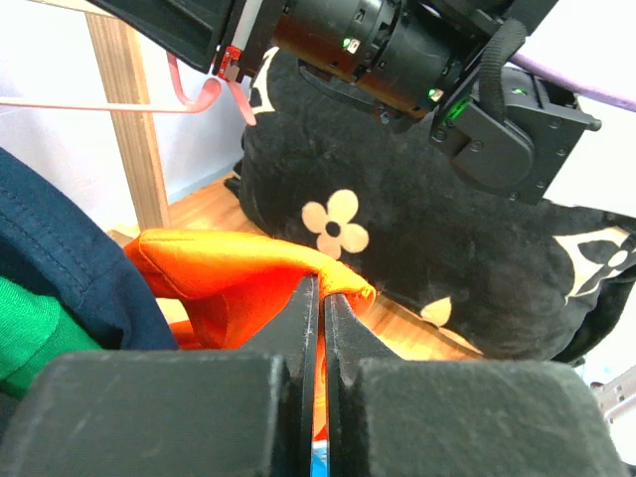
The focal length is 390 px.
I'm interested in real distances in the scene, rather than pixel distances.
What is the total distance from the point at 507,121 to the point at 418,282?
0.352 m

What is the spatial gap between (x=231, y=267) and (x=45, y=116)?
513mm

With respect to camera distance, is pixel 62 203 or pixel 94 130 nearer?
pixel 62 203

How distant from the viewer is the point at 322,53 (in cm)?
20.9

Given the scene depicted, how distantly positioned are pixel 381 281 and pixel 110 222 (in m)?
0.488

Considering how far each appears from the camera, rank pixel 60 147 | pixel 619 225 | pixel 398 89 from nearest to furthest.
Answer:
pixel 398 89 → pixel 619 225 → pixel 60 147

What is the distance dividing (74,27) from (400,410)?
0.627 m

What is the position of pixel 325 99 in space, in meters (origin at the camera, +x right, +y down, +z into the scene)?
(0.002, -0.198, 0.539)

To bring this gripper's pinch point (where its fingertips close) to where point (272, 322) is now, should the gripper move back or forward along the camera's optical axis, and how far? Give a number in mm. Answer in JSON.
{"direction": "back", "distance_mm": 50}

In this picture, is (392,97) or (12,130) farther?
(12,130)

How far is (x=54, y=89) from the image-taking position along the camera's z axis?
504mm

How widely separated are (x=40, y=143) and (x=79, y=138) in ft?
0.177

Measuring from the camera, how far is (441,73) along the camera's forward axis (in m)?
0.216

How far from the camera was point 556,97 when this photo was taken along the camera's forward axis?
221 mm

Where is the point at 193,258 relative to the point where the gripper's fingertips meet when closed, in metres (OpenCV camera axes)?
(-0.058, -0.011, 0.023)

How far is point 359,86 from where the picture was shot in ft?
0.756

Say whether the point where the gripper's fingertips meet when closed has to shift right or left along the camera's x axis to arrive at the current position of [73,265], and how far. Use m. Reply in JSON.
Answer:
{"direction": "left", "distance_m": 0.101}

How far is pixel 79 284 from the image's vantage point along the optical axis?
0.512ft

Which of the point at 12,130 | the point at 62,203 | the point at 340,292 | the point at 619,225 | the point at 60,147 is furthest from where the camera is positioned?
the point at 60,147

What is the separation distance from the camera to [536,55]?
0.217 meters

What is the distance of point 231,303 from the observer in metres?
0.186

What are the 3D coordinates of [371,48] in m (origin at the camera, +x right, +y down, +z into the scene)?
(0.025, -0.103, 0.205)

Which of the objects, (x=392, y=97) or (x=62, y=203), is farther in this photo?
(x=392, y=97)

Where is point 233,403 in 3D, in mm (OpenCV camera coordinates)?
(-7, 13, 31)

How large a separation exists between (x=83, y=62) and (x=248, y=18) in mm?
454

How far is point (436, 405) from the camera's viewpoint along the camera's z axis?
0.031 metres

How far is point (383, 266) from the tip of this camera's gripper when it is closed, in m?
0.413
